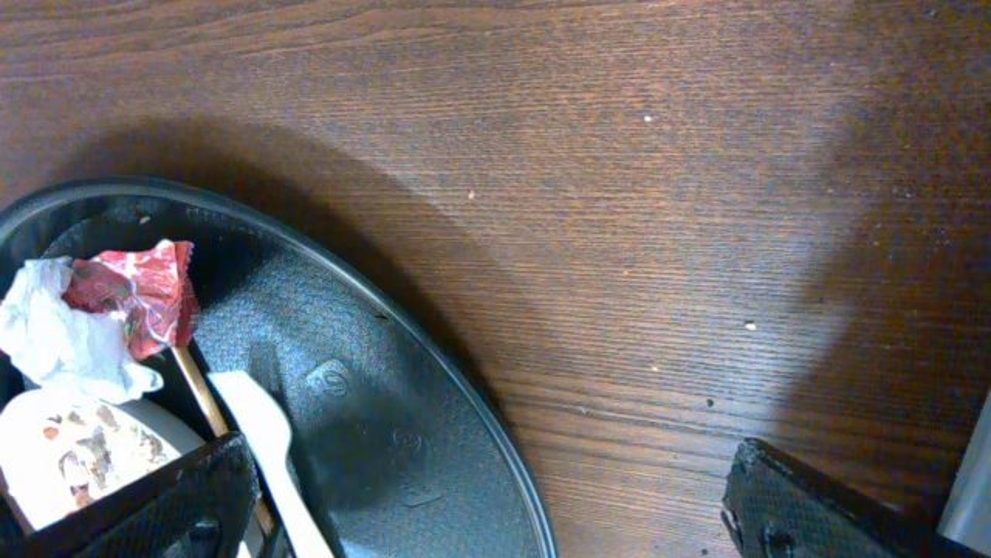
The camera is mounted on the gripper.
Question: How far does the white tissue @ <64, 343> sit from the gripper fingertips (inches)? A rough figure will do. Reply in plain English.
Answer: approx 10 inches

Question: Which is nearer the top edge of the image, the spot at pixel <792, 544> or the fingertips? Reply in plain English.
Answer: The fingertips are nearer the top of the image than the spot at pixel <792, 544>.

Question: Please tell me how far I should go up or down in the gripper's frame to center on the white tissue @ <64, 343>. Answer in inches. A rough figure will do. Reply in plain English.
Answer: Shift 2 inches down.

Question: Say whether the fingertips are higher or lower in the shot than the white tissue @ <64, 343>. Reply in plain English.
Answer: The fingertips are lower in the shot.

